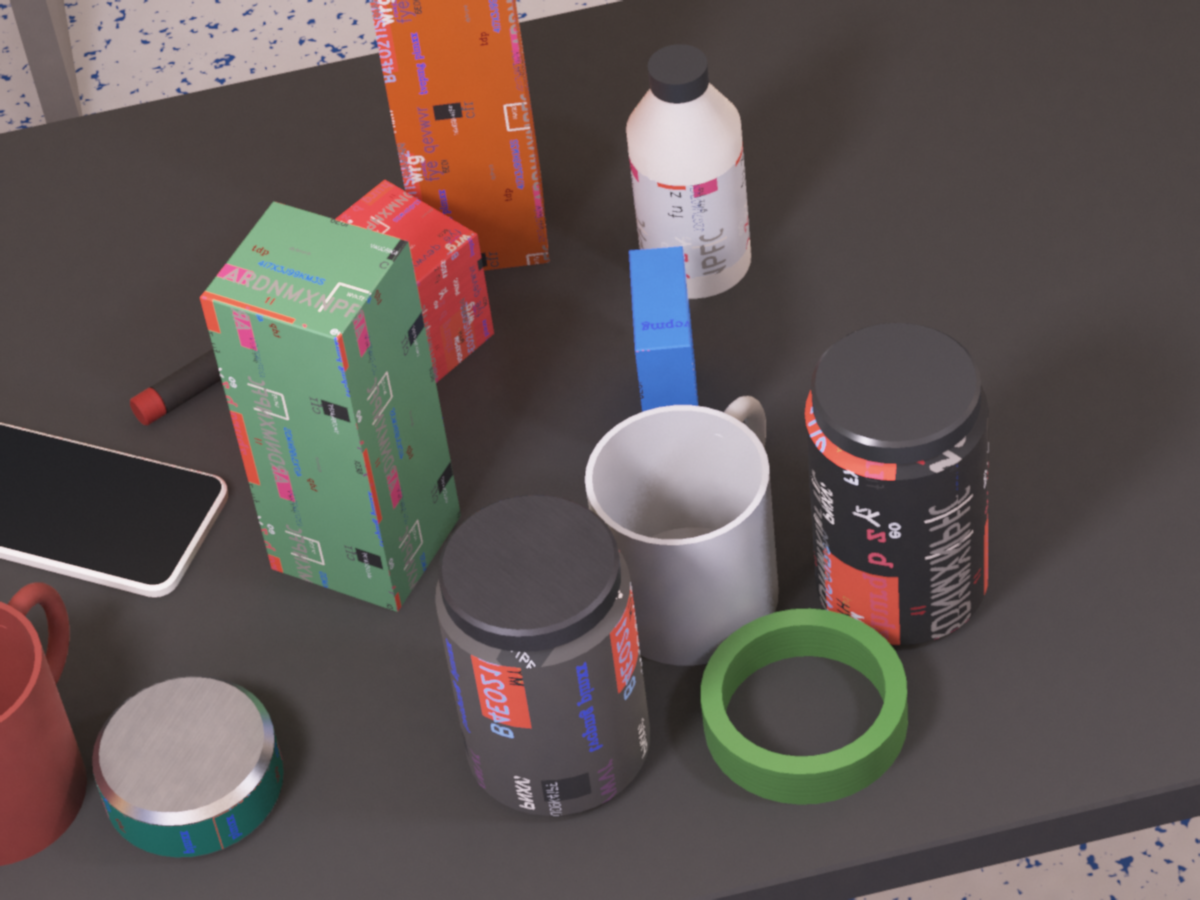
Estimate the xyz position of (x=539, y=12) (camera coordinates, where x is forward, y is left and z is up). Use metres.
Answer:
(3.049, 0.058, 0.419)

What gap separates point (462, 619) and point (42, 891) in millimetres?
253

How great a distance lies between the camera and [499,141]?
163.5 cm

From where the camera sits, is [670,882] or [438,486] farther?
[438,486]

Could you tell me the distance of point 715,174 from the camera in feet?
5.299

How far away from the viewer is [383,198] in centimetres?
163.9

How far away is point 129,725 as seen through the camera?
58.24 inches

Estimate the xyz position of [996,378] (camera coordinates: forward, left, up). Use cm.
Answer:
(162.0, -20.2, 3.6)

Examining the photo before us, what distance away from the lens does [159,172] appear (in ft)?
5.836

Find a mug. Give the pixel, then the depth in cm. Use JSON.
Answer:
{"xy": [35, 729], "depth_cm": 143.2}

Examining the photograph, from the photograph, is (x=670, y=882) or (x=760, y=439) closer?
(x=670, y=882)

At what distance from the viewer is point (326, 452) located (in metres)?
1.479

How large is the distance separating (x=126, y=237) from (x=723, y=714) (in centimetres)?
48.6

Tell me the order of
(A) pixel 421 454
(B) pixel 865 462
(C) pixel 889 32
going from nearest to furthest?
1. (B) pixel 865 462
2. (A) pixel 421 454
3. (C) pixel 889 32

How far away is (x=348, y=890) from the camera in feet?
4.756

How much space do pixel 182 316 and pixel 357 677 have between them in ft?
0.891

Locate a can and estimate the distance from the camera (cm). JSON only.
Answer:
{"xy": [188, 766], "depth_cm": 146.0}

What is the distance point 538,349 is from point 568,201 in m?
0.110

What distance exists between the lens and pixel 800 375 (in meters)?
1.634
